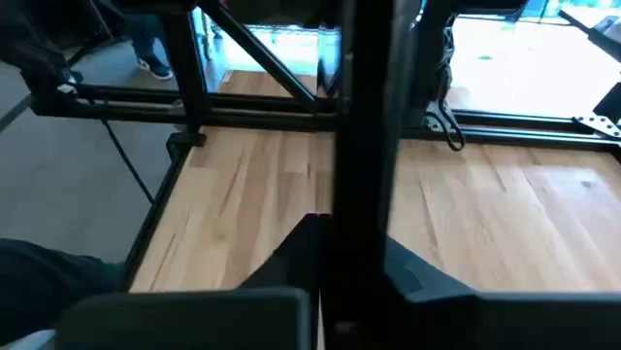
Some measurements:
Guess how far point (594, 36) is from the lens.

100.2 centimeters

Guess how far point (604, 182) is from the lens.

49.9 centimeters

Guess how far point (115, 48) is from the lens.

246.2 centimeters

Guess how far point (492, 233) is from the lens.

42.0 centimeters

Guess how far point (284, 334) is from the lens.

3.6 centimeters

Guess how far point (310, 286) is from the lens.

6.3 centimeters

